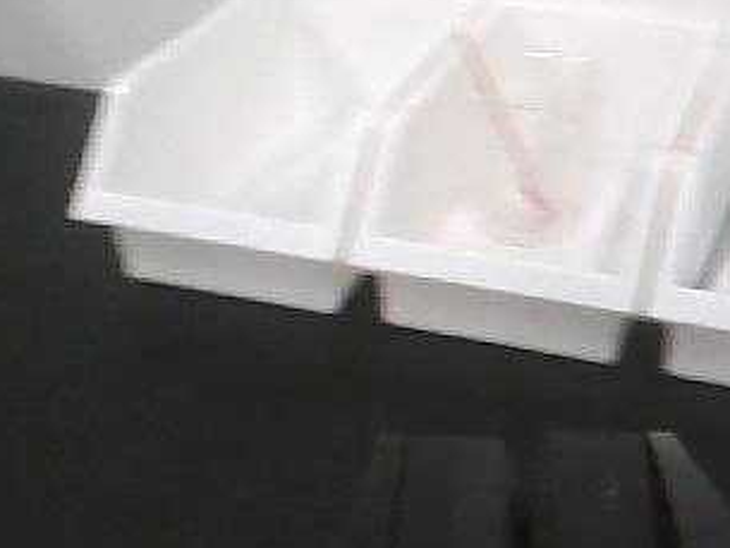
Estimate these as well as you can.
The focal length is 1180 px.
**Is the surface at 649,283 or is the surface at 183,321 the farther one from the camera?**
The surface at 183,321.

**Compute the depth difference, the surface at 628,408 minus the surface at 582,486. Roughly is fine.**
Approximately 49 cm.

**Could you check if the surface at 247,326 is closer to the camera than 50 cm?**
No.

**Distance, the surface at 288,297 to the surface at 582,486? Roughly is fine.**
Approximately 58 cm.

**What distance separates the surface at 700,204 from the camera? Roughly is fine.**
Approximately 59 cm.

